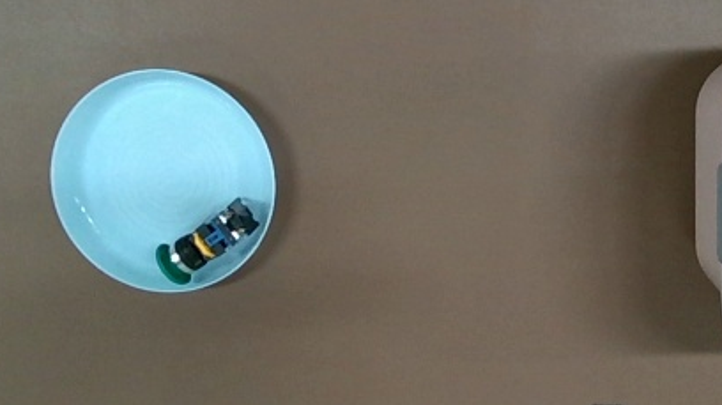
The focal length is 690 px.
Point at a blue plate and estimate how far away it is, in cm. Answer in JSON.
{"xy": [156, 147], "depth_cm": 57.2}
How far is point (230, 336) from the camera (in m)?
0.60
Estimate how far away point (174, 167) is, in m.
0.57
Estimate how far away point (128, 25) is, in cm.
55.9
